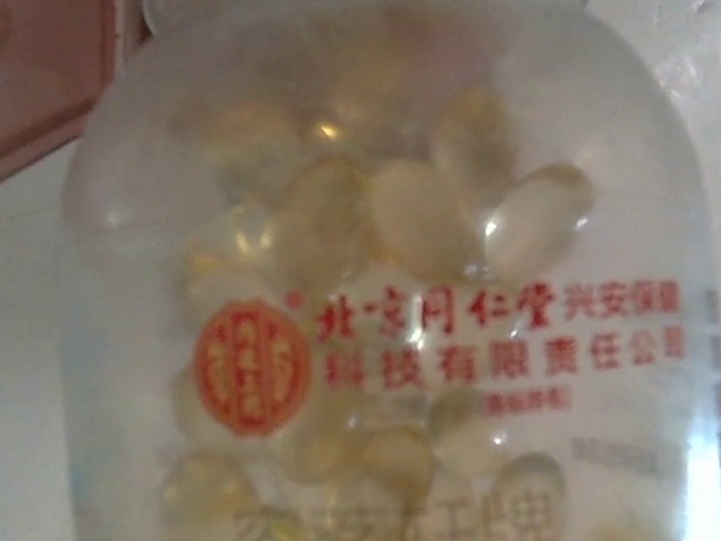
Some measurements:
lens-to-spot at <705, 2> distance (inches) = 3.5
depth to the spot at <703, 115> (inches) = 3.8
sensor-to-spot at <44, 382> distance (inches) = 4.6
the spot at <63, 185> observed depth (inches) = 3.8
the spot at <52, 131> depth (inches) = 3.7
